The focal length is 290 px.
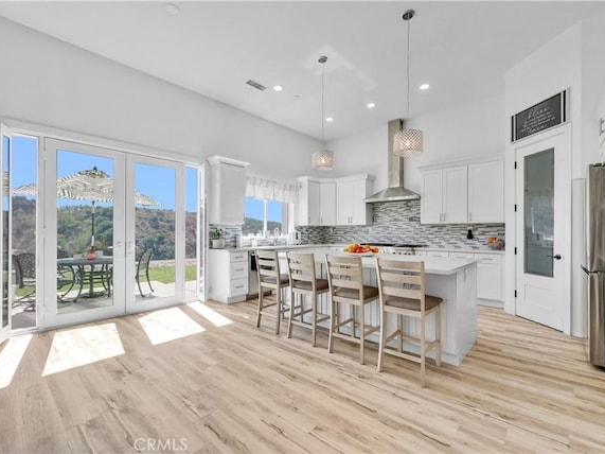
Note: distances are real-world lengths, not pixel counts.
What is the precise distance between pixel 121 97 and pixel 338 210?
4.51 meters

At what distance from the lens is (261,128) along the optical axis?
19.7 feet

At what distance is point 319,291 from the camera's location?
3088 mm

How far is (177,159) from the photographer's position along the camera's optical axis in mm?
4674

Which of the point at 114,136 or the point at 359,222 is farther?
the point at 359,222

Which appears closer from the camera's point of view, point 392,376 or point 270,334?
point 392,376

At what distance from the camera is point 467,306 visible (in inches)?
109

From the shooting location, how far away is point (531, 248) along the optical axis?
12.3ft

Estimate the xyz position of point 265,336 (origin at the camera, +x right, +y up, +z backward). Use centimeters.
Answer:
(-41, -122, -327)

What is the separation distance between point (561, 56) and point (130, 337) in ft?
19.4

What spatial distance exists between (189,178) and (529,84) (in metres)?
5.15

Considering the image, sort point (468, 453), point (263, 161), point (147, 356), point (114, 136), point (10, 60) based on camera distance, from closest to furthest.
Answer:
point (468, 453), point (147, 356), point (10, 60), point (114, 136), point (263, 161)

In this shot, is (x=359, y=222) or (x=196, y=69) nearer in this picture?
(x=196, y=69)

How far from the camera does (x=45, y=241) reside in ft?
11.6

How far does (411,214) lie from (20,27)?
6.26 metres

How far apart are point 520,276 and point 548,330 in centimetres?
76

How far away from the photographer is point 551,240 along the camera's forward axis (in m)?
3.51

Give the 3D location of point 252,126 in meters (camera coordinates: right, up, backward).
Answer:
(-0.98, 1.98, -5.83)

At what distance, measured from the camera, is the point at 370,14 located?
3.07 metres

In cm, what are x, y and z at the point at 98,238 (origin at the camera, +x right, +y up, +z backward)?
(-270, -15, -395)

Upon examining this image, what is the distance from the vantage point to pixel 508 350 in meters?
2.80

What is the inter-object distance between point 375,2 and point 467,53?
162cm

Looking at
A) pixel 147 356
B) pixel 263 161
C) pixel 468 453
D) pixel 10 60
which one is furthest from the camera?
pixel 263 161
